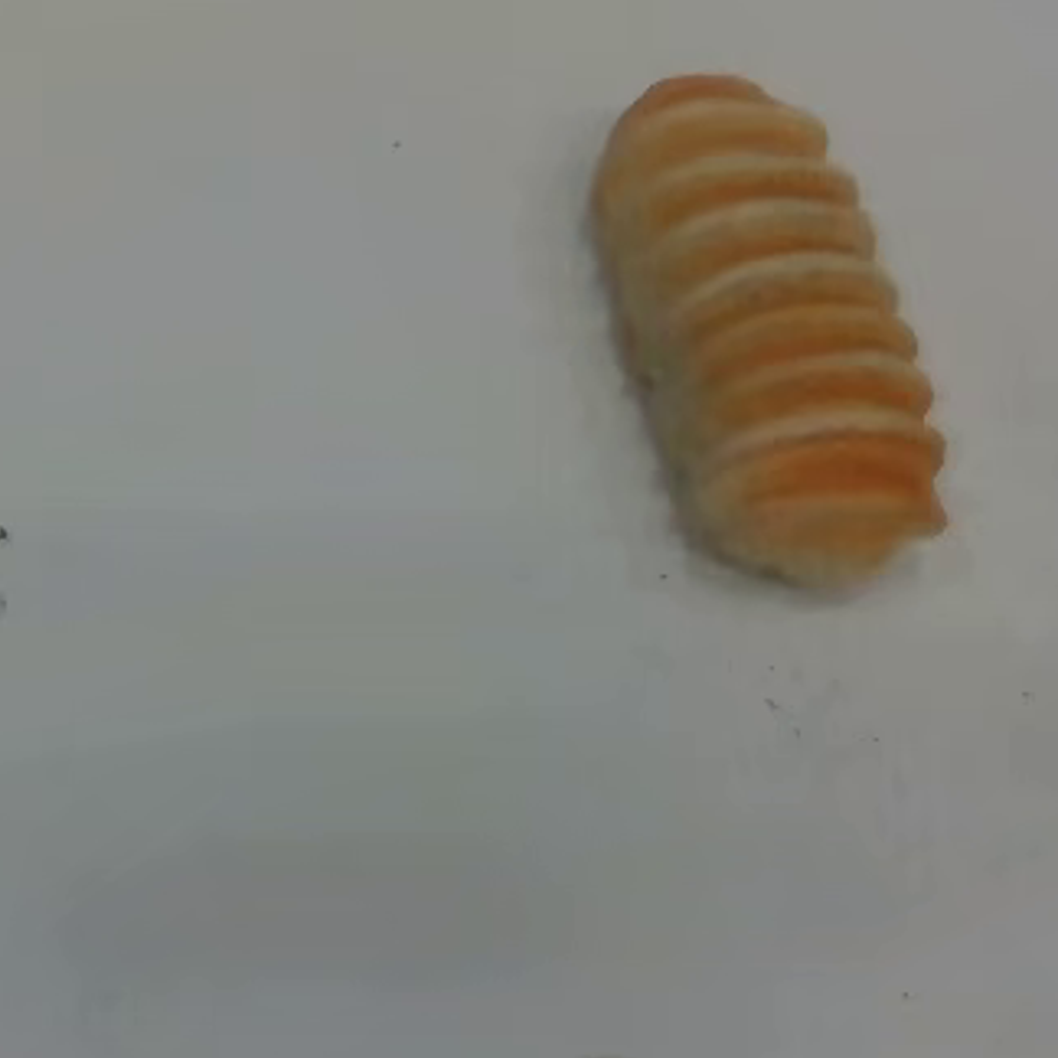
**Let's figure out how wide the long bread at column 772, row 331 is. Report lengths in metres. Just the number.**
0.066

